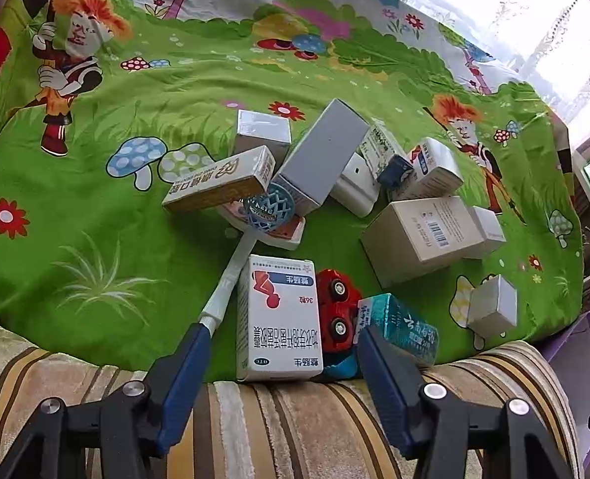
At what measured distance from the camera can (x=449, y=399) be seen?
0.218ft

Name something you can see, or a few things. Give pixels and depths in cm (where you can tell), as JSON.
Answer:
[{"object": "teal box", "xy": [402, 328], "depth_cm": 17.3}, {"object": "red toy car", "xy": [337, 308], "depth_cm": 18.0}, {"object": "blue mesh scoop", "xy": [267, 212]}, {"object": "grey box", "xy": [328, 154], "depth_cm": 20.7}, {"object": "green cartoon cloth", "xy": [99, 224], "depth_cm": 17.6}, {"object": "white medicine box", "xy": [281, 318], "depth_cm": 15.8}]

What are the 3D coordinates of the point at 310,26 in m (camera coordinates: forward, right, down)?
(0.420, 0.029, -0.356)

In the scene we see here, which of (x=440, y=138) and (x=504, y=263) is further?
(x=440, y=138)

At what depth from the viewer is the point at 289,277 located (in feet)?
0.56

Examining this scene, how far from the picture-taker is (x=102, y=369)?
0.408ft

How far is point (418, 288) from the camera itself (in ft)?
0.82

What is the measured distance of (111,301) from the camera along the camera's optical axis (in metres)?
0.16

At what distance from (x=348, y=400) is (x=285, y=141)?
7.34 inches

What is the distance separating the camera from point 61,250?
15.3 centimetres

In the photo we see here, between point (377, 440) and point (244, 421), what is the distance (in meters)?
0.07

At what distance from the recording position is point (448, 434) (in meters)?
0.06

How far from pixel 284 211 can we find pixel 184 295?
8.4 centimetres

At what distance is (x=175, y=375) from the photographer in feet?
0.26

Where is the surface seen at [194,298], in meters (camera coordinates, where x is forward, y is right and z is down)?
(0.186, -0.064, 0.038)

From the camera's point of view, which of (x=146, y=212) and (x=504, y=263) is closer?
(x=146, y=212)

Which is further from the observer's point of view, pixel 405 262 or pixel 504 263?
pixel 504 263

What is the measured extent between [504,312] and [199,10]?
0.54 m
